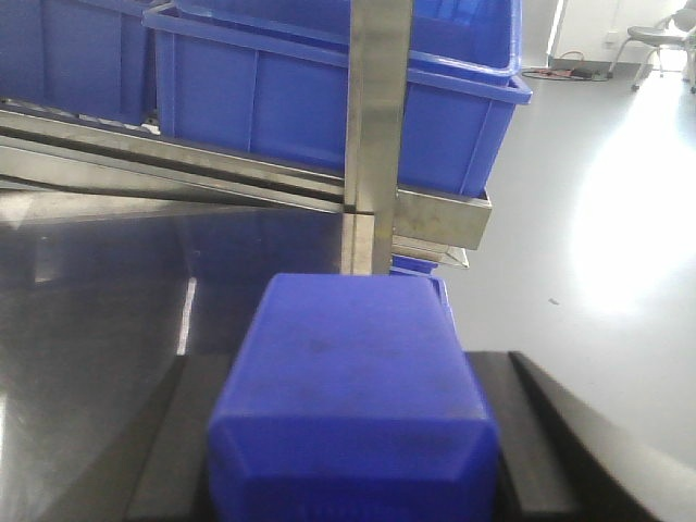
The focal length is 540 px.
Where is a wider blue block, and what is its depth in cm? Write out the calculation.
Location: (351, 415)
Edge pixels: (220, 398), (483, 398)
Span in the image = 483 - 220 = 263 px
Actual span ≈ 3.7 cm
Distance from the camera = focal length · actual span / span in the image = 540 · 3.7 / 263 = 7.6 cm
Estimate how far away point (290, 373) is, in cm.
8.3
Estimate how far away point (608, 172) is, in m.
2.742
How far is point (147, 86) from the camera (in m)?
0.749
